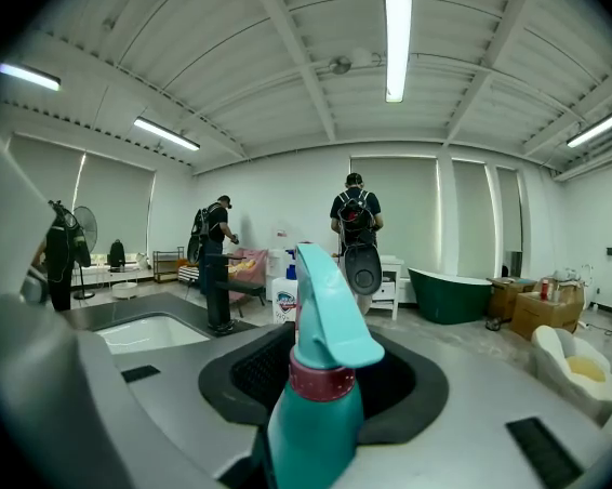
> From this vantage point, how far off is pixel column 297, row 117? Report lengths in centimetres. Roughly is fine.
About 217 cm.
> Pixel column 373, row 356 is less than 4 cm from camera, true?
Nope.
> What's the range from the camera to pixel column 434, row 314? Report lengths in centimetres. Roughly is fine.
About 165 cm.
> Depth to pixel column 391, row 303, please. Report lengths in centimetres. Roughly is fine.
About 193 cm.
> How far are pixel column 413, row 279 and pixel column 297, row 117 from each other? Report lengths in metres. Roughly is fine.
About 2.94 m.
